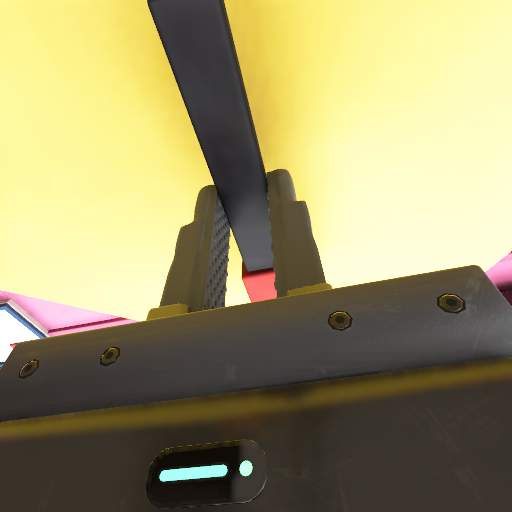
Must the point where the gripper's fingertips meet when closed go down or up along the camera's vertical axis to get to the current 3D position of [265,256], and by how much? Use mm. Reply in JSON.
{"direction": "down", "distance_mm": 29}

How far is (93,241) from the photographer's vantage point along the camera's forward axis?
21.0cm

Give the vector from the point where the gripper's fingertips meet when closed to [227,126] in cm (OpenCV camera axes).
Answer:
(-0.7, -1.9, -3.4)

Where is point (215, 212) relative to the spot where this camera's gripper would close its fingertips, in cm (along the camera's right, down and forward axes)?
(-1.3, 1.1, -2.2)

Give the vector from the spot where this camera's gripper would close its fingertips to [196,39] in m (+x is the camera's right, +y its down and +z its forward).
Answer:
(-0.015, -0.039, -0.052)

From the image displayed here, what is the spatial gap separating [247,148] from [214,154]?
0.52 inches

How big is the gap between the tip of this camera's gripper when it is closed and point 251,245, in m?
0.03

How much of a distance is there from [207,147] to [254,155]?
1.9 centimetres

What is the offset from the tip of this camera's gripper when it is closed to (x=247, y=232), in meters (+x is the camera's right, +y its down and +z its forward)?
(0.000, 0.018, 0.000)

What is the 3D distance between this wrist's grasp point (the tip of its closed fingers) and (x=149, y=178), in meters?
0.07

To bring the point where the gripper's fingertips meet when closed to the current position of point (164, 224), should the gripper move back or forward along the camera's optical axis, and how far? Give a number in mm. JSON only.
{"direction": "forward", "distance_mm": 50}

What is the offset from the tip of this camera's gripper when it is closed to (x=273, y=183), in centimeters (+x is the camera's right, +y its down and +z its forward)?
(1.1, -0.2, -1.8)

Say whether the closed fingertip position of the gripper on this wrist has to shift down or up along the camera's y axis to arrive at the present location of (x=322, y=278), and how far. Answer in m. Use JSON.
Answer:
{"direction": "down", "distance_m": 0.035}

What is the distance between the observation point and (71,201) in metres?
0.19

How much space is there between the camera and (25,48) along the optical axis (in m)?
0.14

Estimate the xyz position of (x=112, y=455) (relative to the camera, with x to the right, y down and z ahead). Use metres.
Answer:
(-0.024, 0.034, 0.053)

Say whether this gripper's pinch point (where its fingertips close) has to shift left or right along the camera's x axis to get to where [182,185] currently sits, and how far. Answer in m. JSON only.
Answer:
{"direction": "left", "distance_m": 0.039}

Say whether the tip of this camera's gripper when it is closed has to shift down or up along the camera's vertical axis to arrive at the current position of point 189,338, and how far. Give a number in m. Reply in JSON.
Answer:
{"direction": "down", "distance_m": 0.047}

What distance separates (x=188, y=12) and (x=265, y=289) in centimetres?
12.3

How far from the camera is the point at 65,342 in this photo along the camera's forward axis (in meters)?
0.08
